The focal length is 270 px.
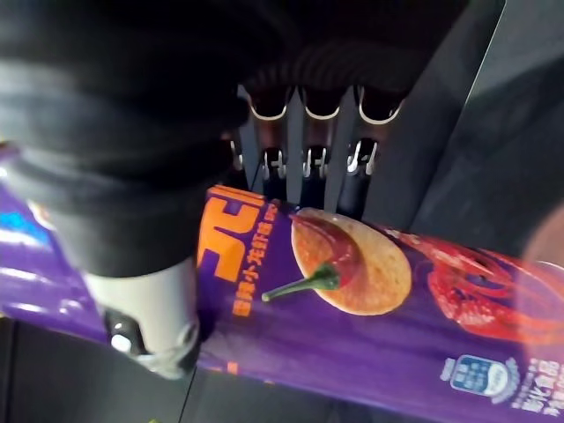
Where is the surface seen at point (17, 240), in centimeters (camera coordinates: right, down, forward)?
(-8.4, 0.6, 8.6)

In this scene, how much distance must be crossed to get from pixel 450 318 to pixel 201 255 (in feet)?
0.282

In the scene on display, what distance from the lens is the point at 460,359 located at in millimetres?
86

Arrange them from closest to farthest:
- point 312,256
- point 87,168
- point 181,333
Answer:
1. point 87,168
2. point 181,333
3. point 312,256

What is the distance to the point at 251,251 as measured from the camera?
0.302 feet

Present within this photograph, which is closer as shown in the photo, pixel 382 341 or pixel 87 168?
pixel 87 168

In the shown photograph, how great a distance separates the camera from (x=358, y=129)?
0.378 feet

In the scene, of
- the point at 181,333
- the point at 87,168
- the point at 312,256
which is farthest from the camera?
the point at 312,256

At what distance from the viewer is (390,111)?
0.104m

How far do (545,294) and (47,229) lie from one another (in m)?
0.175

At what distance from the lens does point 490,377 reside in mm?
85

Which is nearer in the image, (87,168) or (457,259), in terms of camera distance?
(87,168)

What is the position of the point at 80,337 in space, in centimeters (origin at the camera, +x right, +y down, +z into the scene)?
(-6.8, 4.0, 9.3)

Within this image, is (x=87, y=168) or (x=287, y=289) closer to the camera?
(x=87, y=168)

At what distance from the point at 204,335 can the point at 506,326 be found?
10.1cm

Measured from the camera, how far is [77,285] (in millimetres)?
87

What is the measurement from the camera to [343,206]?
138mm

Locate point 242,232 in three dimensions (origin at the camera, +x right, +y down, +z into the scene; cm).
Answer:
(-1.1, 0.4, 9.5)

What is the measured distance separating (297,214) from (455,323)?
0.065 meters

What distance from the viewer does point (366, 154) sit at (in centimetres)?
12.0

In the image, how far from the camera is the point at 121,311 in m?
0.062

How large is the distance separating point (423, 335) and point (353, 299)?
0.081 ft
